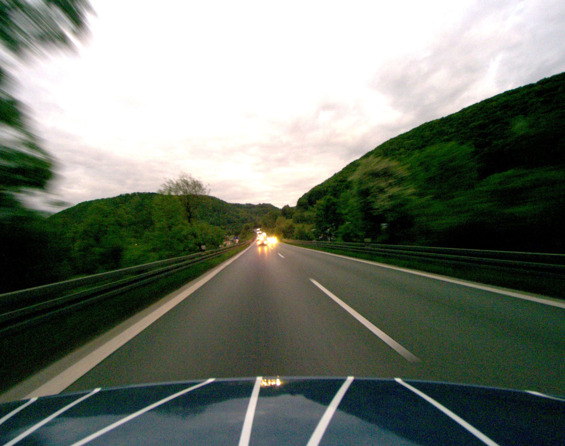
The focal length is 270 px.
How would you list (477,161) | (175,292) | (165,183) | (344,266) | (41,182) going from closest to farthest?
(175,292), (41,182), (344,266), (477,161), (165,183)

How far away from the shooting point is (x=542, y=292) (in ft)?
22.1

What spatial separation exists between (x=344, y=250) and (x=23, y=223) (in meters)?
19.8

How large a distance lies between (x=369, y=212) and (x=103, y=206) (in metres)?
78.8

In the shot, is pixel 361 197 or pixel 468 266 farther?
pixel 361 197

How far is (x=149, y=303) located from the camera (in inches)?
254

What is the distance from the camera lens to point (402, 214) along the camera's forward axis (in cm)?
2110

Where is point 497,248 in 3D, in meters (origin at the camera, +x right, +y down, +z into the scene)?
(10.13, 1.28, 13.66)

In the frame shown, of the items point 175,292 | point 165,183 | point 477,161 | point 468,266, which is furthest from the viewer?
point 165,183

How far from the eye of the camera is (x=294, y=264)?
16.4 meters

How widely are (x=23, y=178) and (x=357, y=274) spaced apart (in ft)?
45.6

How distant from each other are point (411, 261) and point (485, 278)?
15.0 ft

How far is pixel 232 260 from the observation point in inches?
855

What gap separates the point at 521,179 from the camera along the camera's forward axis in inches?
667

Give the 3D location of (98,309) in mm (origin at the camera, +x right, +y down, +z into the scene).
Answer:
(-3622, 1686, 4901)

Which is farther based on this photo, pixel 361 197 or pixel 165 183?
pixel 165 183

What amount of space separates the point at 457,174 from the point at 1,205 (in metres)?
32.9

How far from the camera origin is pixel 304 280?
10.2 meters

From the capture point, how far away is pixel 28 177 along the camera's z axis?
10.00 meters

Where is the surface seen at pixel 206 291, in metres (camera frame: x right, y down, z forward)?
(-2.54, 2.28, 8.61)

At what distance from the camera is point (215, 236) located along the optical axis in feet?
205

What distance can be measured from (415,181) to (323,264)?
18552 millimetres

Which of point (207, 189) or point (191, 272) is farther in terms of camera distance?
point (207, 189)
